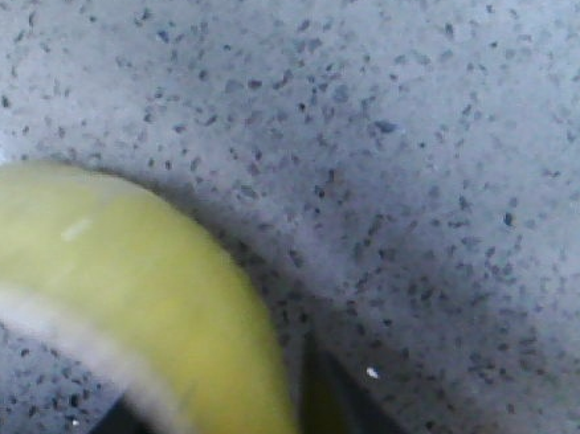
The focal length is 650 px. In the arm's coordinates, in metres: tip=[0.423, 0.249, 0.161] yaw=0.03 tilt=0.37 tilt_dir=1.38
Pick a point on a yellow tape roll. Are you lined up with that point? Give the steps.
Yellow tape roll: pixel (102, 257)
Spot straight below the gripper: (242, 408)
Error right in the image ≈ -0.019 m
Error up in the image ≈ 0.029 m
Image right, in the arm's axes = (cos(yaw), sin(yaw)) = (cos(0.03), sin(0.03)) = (1.000, 0.030)
Image up, in the arm's axes = (-sin(yaw), cos(yaw)) = (-0.030, 1.000)
Move = error right * image right + error up * image up = -0.019 * (1.000, 0.030) + 0.029 * (-0.030, 1.000) = (-0.020, 0.028) m
Target = tip + move = (0.423, 0.249) + (-0.020, 0.028) = (0.403, 0.277) m
Length of the move = sqrt((-0.020)^2 + 0.028^2) = 0.034 m
Lined up (within 0.02 m)? 0.034 >= 0.02, so no
